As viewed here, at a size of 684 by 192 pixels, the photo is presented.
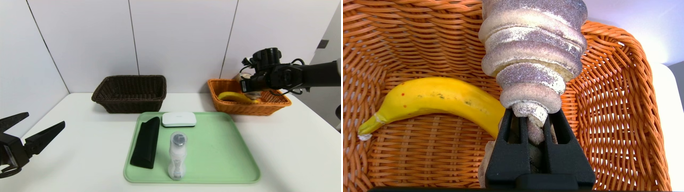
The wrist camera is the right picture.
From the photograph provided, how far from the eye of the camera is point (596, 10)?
164 millimetres

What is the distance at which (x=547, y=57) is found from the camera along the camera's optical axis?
0.275 ft

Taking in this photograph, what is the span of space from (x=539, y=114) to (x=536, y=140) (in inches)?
0.52

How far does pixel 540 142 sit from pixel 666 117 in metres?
0.299

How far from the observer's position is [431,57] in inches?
6.89

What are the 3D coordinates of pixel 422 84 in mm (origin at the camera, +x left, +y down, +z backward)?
(81, -11, -151)

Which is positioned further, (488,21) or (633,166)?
(633,166)

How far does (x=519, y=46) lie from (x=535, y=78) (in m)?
0.017

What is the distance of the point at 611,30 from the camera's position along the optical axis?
6.48 inches

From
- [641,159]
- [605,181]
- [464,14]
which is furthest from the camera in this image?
[605,181]

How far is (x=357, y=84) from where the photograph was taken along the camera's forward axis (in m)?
0.151

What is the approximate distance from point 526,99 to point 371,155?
16.6cm

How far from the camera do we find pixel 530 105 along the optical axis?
0.085 meters

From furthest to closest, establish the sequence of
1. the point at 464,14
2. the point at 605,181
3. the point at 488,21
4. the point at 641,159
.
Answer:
the point at 605,181 → the point at 641,159 → the point at 464,14 → the point at 488,21

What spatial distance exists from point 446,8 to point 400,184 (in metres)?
0.162

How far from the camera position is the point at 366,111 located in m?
0.158

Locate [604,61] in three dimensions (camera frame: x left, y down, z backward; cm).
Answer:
(-9.8, -3.9, -18.8)

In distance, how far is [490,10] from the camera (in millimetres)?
91

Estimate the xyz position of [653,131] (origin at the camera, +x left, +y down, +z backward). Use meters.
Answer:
(-0.122, 0.030, -0.151)

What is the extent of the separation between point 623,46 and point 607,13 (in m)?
0.037

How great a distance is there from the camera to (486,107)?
6.20 inches

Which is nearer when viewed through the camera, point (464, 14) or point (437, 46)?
point (464, 14)

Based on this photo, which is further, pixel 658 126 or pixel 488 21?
pixel 658 126
